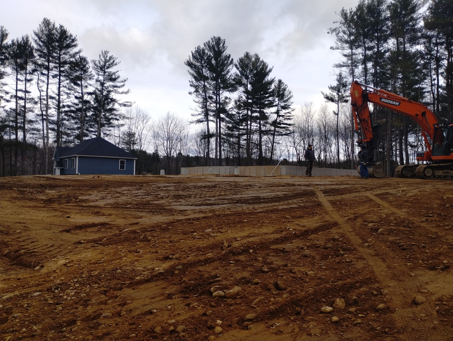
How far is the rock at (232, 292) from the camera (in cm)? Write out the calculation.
Opposite edges: (225, 296), (241, 288)
True size ≈ 19.6 cm
Size in pixels = sqrt((241 - 225)^2 + (296 - 288)^2) = 18 px
Focal length ≈ 370 px
Distance = focal length * true size / size in pixels = 370 * 19.6 / 18 = 402.9 cm
